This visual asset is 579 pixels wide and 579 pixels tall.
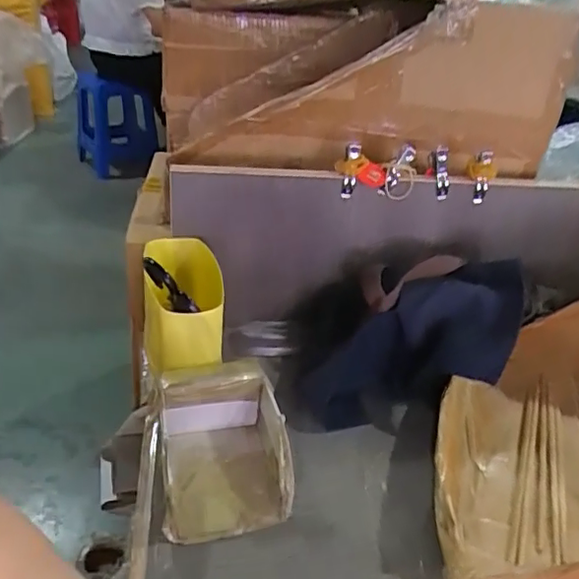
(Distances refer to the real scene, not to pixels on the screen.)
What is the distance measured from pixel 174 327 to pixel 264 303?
35.3 cm

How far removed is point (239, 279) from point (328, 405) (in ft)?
0.965

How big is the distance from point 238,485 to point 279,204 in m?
0.320

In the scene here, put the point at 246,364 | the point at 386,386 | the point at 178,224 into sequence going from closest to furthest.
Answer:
the point at 246,364
the point at 386,386
the point at 178,224

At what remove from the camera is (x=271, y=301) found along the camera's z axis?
2.768 ft

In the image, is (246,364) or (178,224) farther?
(178,224)

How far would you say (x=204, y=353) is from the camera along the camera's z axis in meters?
0.522

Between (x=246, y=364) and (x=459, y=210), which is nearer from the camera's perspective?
(x=246, y=364)

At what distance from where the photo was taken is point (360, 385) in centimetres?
57.5

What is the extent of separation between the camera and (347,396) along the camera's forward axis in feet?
1.881

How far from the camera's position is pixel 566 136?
3.237 ft

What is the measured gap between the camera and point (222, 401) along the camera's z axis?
1.708ft

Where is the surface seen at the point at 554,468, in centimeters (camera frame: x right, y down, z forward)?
(24.6, 16.6, 52.1)

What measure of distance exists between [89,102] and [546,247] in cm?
182.6

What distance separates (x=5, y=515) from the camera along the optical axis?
0.299 m

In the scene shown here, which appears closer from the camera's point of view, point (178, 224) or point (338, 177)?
point (338, 177)

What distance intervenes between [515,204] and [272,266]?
0.323 metres

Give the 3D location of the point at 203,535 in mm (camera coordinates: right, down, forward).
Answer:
(-68, 195, 445)

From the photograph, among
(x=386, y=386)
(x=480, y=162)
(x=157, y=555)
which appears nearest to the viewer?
(x=157, y=555)

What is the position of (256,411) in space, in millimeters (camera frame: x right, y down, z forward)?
(-31, 115, 533)

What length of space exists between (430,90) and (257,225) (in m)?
0.284

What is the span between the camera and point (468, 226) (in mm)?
659

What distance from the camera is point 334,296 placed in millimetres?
687
